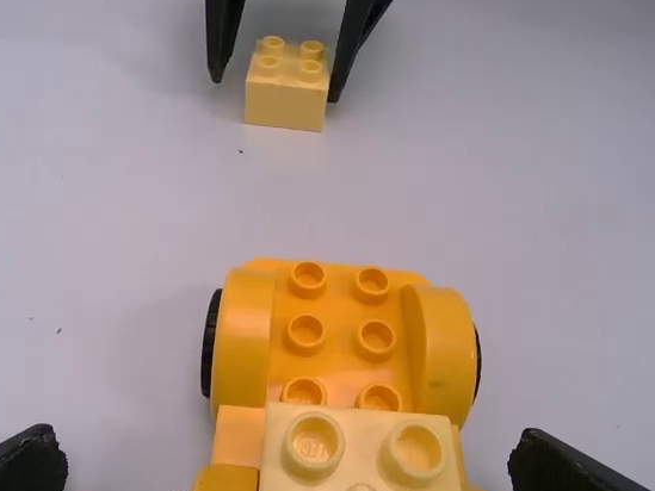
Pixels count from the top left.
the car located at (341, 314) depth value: 4.5in
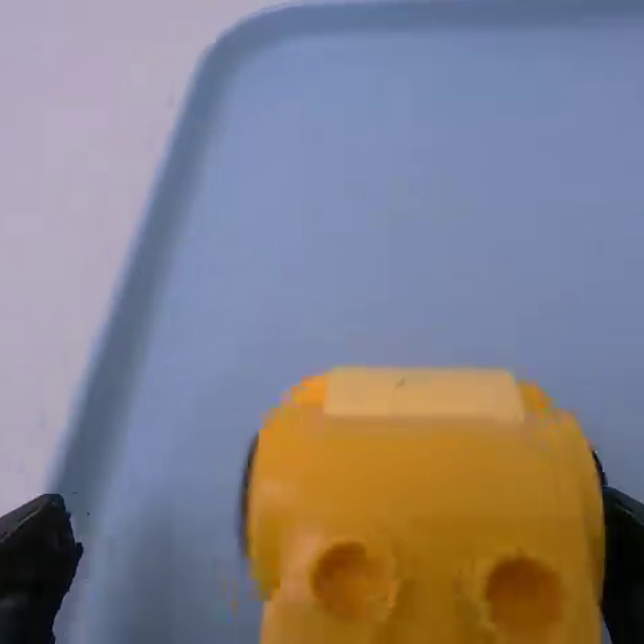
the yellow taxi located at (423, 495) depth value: 2.8in
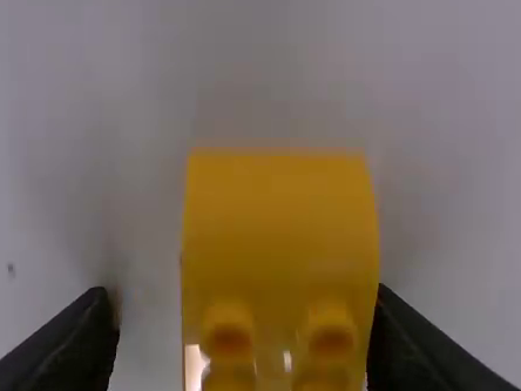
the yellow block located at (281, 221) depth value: 2.9in
